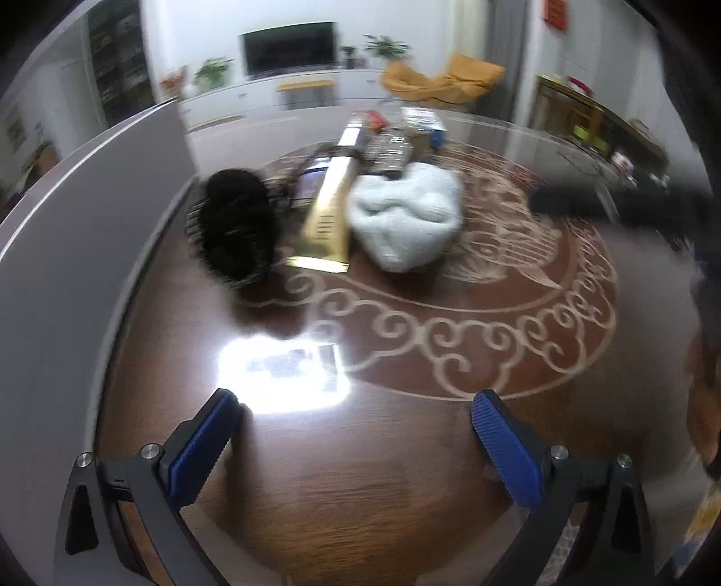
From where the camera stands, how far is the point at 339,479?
9.9 centimetres

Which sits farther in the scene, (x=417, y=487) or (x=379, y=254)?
(x=379, y=254)

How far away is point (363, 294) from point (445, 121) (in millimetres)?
412

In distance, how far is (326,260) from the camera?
165 millimetres

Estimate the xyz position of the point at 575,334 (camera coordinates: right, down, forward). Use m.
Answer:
(0.142, 0.014, 0.135)

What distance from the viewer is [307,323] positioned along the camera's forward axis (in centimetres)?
14.2

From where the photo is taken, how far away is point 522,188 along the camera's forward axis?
23.9 centimetres

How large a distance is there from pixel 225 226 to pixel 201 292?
2.37 inches

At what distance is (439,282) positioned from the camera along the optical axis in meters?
0.158

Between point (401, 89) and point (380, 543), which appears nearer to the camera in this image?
point (380, 543)

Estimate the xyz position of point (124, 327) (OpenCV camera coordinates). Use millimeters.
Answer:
(-156, 10, 141)

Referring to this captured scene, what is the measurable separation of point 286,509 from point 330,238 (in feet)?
0.481

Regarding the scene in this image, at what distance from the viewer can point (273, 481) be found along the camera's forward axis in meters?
0.097

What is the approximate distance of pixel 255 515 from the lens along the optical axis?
0.088 meters

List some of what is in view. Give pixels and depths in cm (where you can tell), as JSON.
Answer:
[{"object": "blue-and-white pack", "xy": [426, 120], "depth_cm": 28.6}, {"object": "grey wall panel", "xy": [90, 217]}, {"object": "long gold box", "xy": [327, 212], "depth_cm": 16.6}, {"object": "black wire basket", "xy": [235, 226]}, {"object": "brown table", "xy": [361, 496], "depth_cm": 9.5}]

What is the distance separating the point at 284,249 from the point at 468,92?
212.0 centimetres

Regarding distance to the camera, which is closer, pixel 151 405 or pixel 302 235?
pixel 151 405

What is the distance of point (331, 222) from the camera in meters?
0.165
